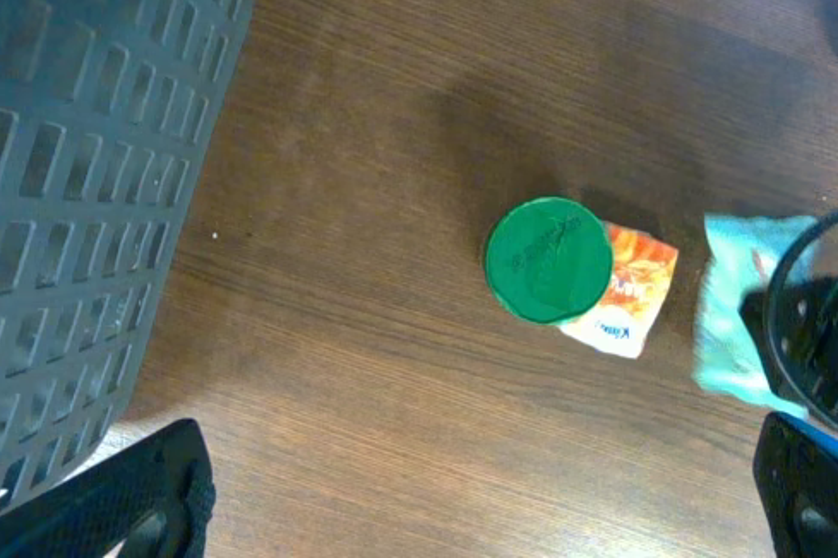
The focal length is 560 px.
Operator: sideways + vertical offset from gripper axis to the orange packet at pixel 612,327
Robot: Right by 7.7 centimetres and down by 11.9 centimetres.
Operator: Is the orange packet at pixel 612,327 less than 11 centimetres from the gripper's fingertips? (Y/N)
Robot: N.
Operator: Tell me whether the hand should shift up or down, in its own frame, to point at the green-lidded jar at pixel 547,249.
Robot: Down.
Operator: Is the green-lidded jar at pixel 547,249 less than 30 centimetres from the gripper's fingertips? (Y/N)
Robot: Y.
